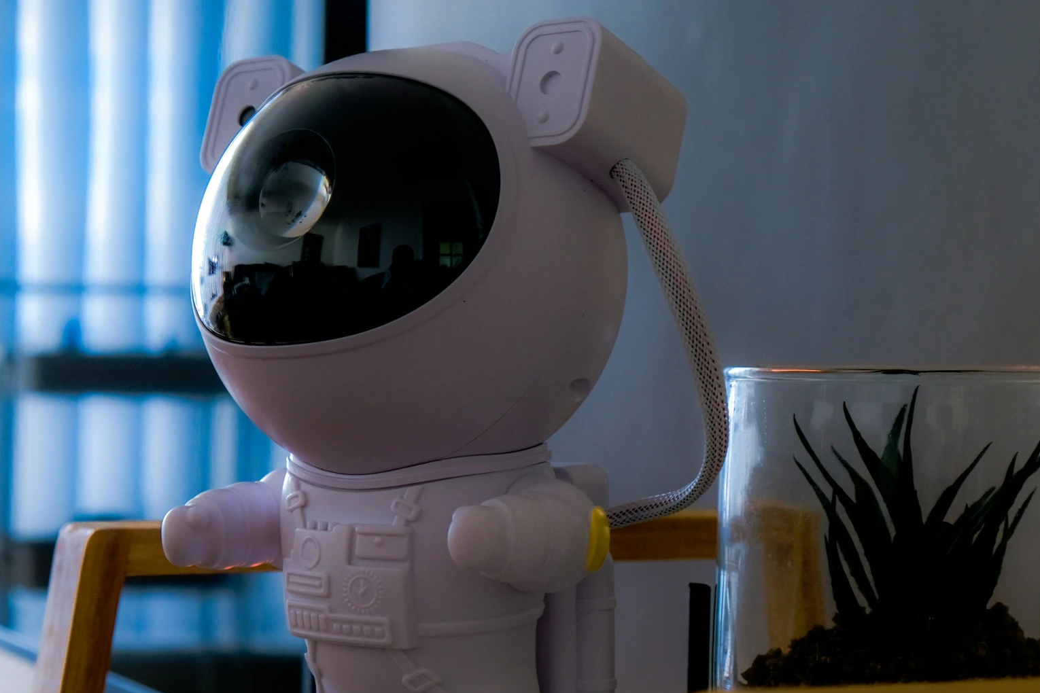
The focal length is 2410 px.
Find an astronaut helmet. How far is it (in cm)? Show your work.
Pixel: (401, 261)
Endpoints: (217, 98), (575, 410)
Size in pixels = sqrt((575 - 217)**2 + (410 - 98)**2) = 475 px
True size ~ 11.4 cm
Distance = focal length * true size / size in pixels = 2410 * 11.4 / 475 = 57.8 cm
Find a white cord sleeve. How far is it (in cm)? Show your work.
Pixel: (688, 333)
Endpoints: (635, 164), (691, 504)
Size in pixels = sqrt((691 - 635)**2 + (504 - 164)**2) = 345 px
True size ~ 8.4 cm
Distance = focal length * true size / size in pixels = 2410 * 8.4 / 345 = 58.7 cm
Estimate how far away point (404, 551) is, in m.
0.586
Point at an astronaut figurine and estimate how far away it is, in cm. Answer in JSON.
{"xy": [427, 410], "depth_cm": 58.0}
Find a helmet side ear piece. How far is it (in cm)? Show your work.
Pixel: (597, 104)
Endpoints: (523, 37), (674, 174)
Size in pixels = sqrt((674 - 523)**2 + (174 - 37)**2) = 204 px
True size ~ 4.9 cm
Distance = focal length * true size / size in pixels = 2410 * 4.9 / 204 = 57.9 cm
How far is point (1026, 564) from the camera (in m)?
0.589
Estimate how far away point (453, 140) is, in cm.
57.3
